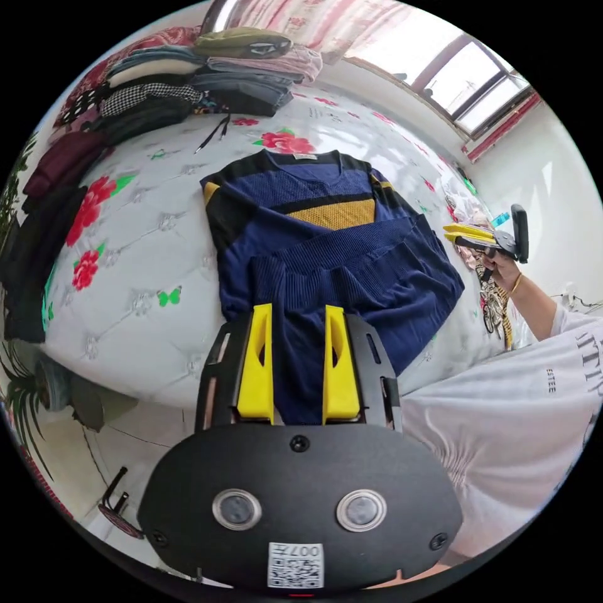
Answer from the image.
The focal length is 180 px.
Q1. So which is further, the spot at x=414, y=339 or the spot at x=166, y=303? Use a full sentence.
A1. Given the spot at x=414, y=339 and the spot at x=166, y=303, the farther one from the lens is the spot at x=414, y=339.

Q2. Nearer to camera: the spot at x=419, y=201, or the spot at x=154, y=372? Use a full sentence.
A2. Checking the spot at x=419, y=201 against the spot at x=154, y=372, the one with less depth is the spot at x=154, y=372.

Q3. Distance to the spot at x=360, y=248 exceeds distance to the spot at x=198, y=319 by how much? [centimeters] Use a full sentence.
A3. The additional distance from the camera to the spot at x=360, y=248, beyond the spot at x=198, y=319, is 8.8 cm.

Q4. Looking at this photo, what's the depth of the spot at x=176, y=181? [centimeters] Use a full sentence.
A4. The camera sees the spot at x=176, y=181 at a depth of 21.5 cm.

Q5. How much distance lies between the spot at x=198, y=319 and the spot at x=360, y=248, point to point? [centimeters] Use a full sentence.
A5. Between the spot at x=198, y=319 and the spot at x=360, y=248, the distance is 25.6 cm.

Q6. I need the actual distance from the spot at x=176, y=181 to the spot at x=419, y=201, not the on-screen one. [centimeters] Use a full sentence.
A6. The distance of the spot at x=176, y=181 from the spot at x=419, y=201 is about 62.5 cm.

